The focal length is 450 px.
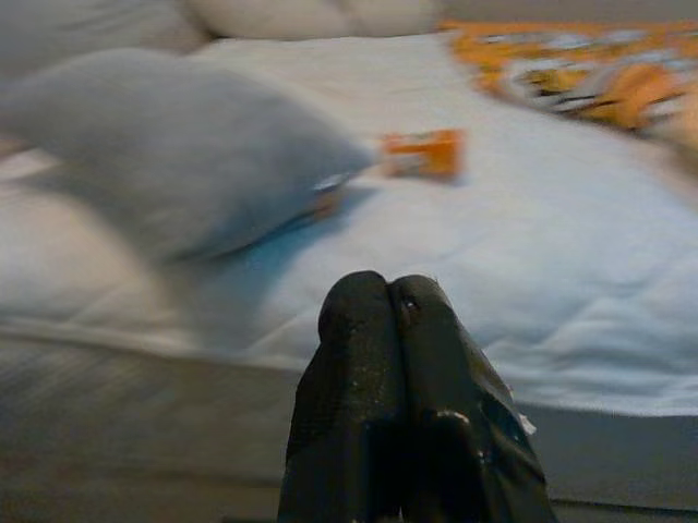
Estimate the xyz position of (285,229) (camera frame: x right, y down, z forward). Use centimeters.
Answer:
(-6.8, -3.3, 46.0)

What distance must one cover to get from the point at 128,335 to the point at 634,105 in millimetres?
699

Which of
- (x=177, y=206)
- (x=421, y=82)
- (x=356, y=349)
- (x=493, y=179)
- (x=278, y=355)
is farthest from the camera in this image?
(x=421, y=82)

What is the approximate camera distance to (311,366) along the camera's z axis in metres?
0.075

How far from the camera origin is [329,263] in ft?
1.416

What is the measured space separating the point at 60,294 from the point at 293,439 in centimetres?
44.3

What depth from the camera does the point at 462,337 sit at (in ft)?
0.232

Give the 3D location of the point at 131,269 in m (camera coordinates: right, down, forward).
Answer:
(-0.212, 0.008, 0.429)

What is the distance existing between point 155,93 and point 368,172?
261 millimetres

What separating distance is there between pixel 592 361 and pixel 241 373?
30.6 cm

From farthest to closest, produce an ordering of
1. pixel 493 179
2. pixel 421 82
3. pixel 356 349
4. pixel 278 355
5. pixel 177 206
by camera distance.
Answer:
pixel 421 82 > pixel 493 179 > pixel 278 355 > pixel 177 206 > pixel 356 349

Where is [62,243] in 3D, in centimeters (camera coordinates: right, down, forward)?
(-29.3, -1.8, 45.1)

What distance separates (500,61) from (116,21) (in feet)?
2.597

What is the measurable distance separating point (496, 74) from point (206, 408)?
0.788 meters

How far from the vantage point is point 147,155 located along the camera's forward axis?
0.341 m

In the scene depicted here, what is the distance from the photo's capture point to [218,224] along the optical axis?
0.342 meters

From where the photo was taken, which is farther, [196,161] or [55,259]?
[55,259]

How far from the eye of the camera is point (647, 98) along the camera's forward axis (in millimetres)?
610

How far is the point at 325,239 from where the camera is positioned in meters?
0.455

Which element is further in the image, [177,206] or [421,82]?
[421,82]

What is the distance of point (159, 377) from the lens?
16.41 inches

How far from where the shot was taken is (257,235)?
0.398 meters

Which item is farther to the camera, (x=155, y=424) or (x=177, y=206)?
(x=155, y=424)
